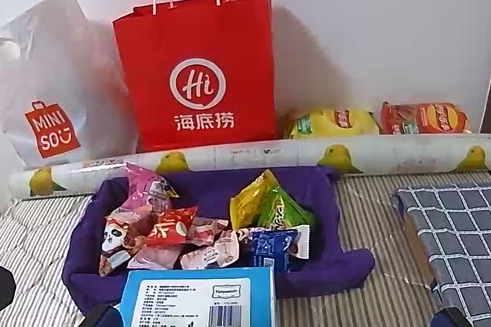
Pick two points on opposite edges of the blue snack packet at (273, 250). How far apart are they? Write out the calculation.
Actual span: about 4.3 cm
Opposite edges: (251, 250), (289, 250)
Span in the image = 289 - 251 = 38 px
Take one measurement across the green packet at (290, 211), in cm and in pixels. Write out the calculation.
Actual span: about 6.9 cm
Opposite edges: (263, 203), (315, 220)
Span in the image = sqrt((315 - 263)^2 + (220 - 203)^2) = 55 px
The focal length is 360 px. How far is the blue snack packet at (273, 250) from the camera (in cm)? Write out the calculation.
Depth = focal length * actual span / span in the image = 360 * 4.3 / 38 = 40.7 cm
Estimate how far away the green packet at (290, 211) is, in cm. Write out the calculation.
Depth = focal length * actual span / span in the image = 360 * 6.9 / 55 = 45.2 cm
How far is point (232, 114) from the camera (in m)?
0.54
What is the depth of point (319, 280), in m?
0.38
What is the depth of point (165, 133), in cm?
56.0
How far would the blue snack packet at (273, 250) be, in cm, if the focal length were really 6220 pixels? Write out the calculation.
Depth = focal length * actual span / span in the image = 6220 * 4.3 / 38 = 703.8 cm
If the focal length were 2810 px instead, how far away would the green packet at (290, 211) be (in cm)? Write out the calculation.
Depth = focal length * actual span / span in the image = 2810 * 6.9 / 55 = 352.5 cm
